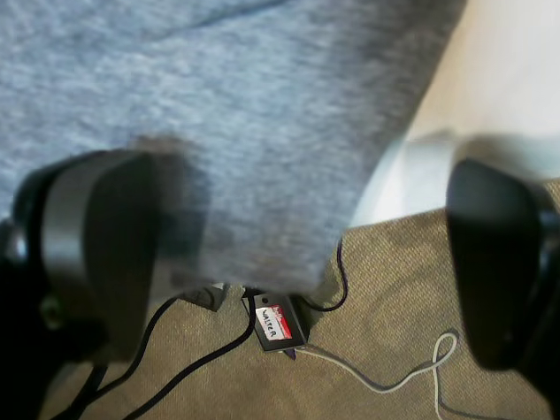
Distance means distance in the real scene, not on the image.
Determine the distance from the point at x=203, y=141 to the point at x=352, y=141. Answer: The point at x=352, y=141 lies at a distance from the point at x=203, y=141 of about 4.0 centimeters.
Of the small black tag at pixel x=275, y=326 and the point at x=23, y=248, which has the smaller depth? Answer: Of the small black tag at pixel x=275, y=326 and the point at x=23, y=248, the camera is closer to the point at x=23, y=248.
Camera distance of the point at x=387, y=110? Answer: The camera sees the point at x=387, y=110 at a depth of 12.0 centimeters.
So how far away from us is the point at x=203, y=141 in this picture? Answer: Measured from the camera, the point at x=203, y=141 is 13.1 centimeters away.
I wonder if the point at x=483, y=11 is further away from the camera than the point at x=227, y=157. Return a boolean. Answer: False
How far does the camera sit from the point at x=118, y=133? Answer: Seen from the camera, the point at x=118, y=133 lies at a depth of 13.6 centimeters.
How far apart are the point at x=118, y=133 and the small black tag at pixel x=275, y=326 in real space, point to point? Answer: The segment joining the point at x=118, y=133 and the small black tag at pixel x=275, y=326 has a length of 79.4 centimeters.
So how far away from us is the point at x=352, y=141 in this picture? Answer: Measured from the camera, the point at x=352, y=141 is 12.3 centimeters away.
